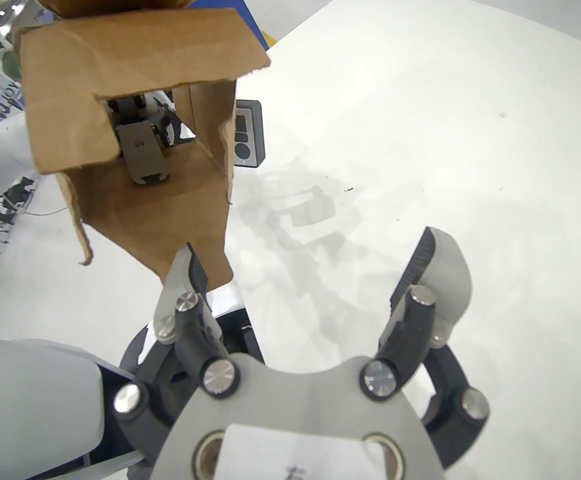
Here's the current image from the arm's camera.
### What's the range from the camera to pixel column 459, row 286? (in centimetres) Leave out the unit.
7.2

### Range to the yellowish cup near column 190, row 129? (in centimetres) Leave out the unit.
no yellowish cup visible

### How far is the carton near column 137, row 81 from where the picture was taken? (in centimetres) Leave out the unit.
6.9

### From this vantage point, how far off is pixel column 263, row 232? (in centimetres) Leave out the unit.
33.4

